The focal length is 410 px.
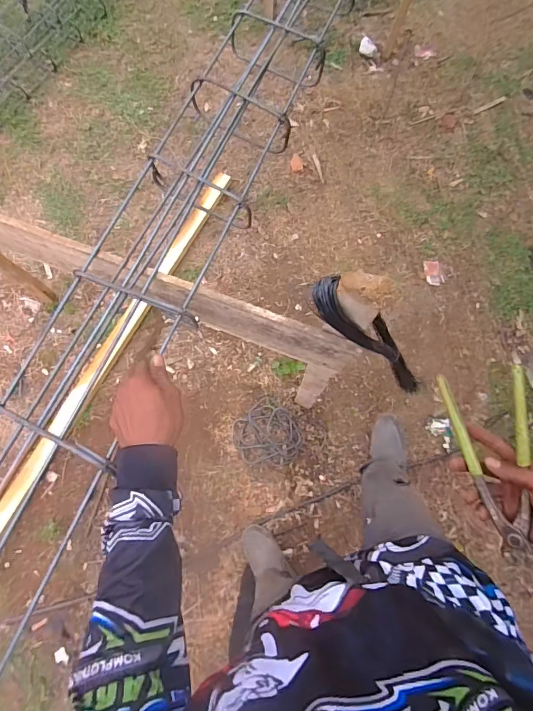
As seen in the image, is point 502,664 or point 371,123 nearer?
point 502,664

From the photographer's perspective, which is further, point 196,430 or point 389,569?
point 196,430

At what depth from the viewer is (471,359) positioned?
146.4 centimetres

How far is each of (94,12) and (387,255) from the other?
166.6cm

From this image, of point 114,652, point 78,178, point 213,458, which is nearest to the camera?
point 114,652

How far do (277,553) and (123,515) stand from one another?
103.4cm

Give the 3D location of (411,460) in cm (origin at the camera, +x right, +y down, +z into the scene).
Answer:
(45.6, 32.6, 137.4)

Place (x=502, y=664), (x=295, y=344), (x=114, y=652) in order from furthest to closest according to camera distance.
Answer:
1. (x=295, y=344)
2. (x=502, y=664)
3. (x=114, y=652)

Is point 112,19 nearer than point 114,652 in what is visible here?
No

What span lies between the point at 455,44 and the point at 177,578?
2.236 metres

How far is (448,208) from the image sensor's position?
1.605 metres

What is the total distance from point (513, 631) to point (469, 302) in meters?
1.237

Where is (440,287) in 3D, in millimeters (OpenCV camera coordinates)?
(626, -250, 1508)

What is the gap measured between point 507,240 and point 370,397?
0.845 metres

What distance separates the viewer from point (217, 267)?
1473mm

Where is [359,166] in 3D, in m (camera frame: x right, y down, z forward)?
(0.378, -0.772, 1.630)

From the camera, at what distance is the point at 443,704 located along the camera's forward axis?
26.9 cm

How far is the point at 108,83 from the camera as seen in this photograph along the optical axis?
1629 mm

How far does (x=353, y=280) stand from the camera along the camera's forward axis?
454 mm

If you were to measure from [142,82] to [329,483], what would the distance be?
177.2 cm

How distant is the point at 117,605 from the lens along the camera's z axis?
14.44 inches

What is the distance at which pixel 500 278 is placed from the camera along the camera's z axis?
1540 millimetres

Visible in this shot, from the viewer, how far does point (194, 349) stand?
55.25 inches
